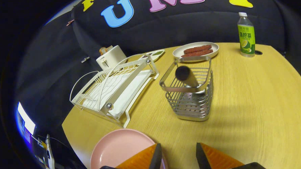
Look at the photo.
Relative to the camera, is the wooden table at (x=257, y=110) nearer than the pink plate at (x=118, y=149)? Yep.
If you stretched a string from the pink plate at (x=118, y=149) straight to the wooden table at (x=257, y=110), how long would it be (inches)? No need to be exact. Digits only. 12
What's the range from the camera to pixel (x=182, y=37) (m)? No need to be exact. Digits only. 0.63
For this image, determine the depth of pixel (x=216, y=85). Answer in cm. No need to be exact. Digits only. 24
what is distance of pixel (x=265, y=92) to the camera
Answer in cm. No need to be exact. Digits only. 15
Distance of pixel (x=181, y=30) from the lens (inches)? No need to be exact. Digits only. 23
